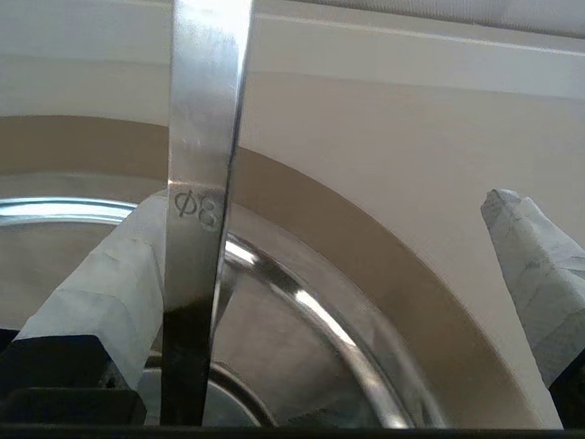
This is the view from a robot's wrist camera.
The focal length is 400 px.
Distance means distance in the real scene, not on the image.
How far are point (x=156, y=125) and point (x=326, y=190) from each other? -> Close to 77 millimetres.
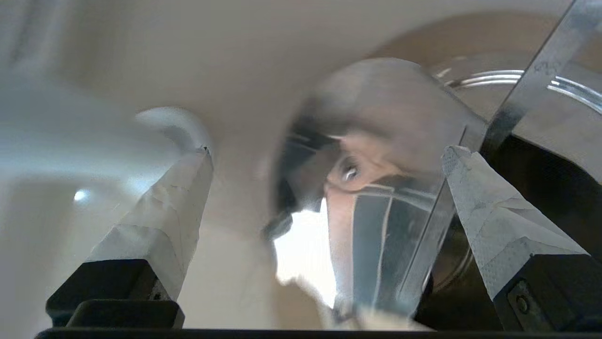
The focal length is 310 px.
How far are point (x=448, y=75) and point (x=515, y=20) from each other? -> Close to 59 millimetres.
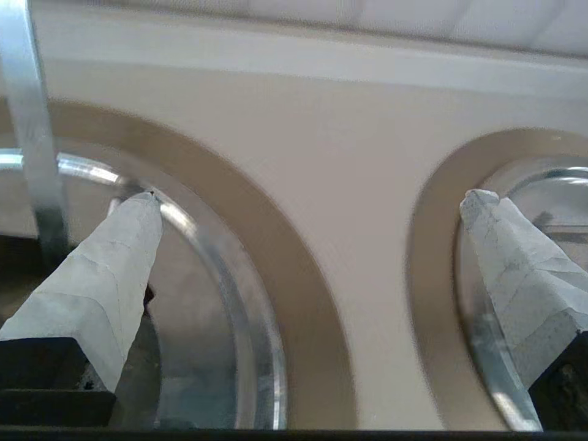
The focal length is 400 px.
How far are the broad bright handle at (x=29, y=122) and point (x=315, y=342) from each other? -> Close to 152 millimetres.
